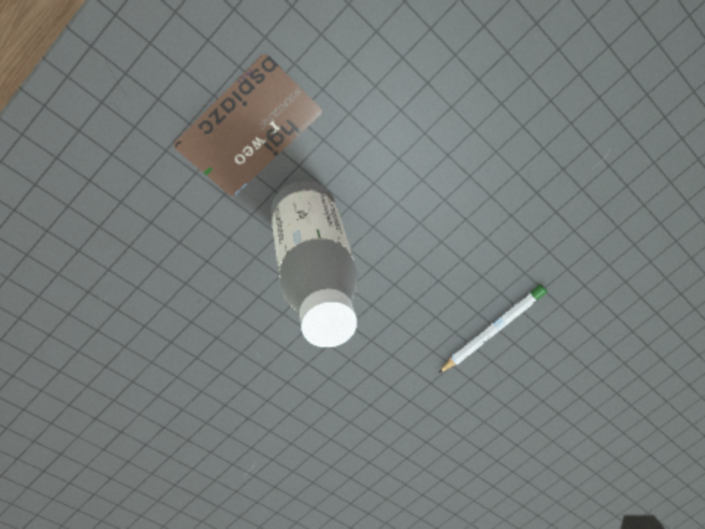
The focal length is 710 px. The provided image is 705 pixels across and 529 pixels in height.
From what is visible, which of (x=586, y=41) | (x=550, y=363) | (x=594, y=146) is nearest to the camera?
(x=586, y=41)

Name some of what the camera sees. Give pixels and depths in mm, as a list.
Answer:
- bottle [315,262]: 405 mm
- pencil [495,326]: 575 mm
- card [247,125]: 462 mm

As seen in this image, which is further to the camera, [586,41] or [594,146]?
[594,146]

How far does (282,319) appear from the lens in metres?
0.55

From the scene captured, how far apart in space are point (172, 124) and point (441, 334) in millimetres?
269

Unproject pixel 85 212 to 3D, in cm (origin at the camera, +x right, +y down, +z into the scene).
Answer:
(-18.0, -3.5, 47.5)

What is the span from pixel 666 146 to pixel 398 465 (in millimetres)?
351

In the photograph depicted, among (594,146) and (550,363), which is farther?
(550,363)

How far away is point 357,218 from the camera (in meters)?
0.51

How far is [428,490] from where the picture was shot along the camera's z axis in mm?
677

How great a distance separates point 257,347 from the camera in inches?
21.95

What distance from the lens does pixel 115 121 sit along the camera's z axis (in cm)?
44.7

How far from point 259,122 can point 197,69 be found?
0.05 m

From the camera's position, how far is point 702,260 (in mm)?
583

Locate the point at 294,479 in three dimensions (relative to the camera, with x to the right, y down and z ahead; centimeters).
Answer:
(-5.2, 19.4, 64.1)

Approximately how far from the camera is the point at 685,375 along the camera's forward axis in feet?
2.13

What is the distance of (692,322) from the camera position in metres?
0.62

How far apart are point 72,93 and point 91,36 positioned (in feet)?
0.12
